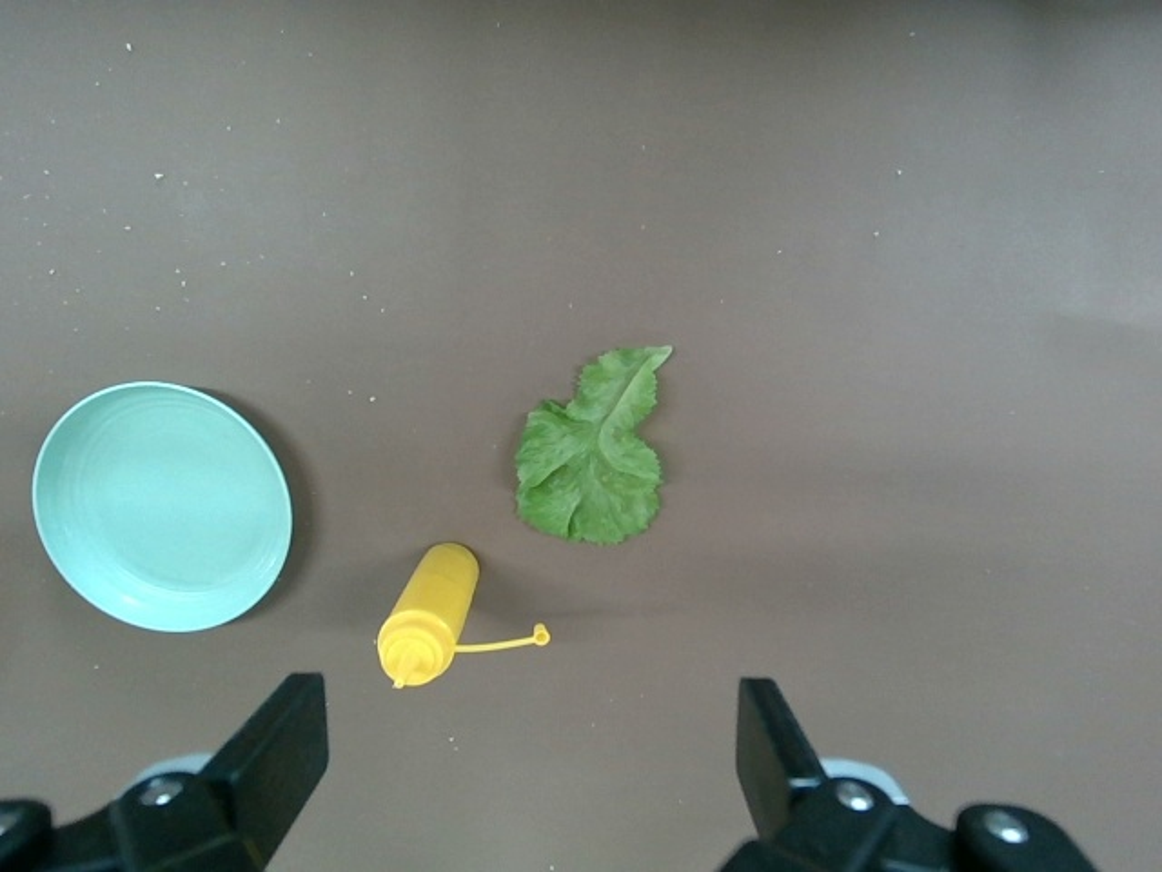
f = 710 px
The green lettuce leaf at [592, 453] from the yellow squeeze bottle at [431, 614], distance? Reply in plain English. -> Around 6.9 inches, point to point.
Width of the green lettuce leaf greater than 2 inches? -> Yes.
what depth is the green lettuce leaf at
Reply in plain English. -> That's 21.3 inches.
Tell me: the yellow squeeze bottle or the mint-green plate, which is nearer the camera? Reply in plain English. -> Should be the yellow squeeze bottle.
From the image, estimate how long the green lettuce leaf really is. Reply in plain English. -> 5.6 inches end to end.
